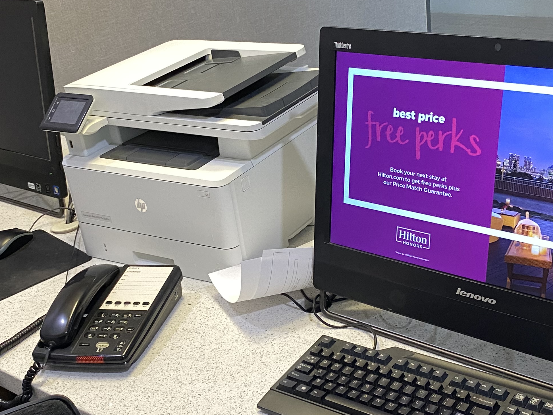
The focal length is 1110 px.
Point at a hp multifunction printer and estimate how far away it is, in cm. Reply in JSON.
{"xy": [194, 155], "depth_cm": 164.0}
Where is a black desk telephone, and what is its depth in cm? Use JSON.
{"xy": [97, 321], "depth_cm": 150.2}
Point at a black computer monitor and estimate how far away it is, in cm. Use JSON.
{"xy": [527, 192], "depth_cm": 125.6}
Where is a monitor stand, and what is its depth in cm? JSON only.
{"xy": [505, 370], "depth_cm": 135.7}
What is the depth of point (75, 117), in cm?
164.6
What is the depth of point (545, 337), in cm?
129.4
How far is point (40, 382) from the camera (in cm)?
145.0
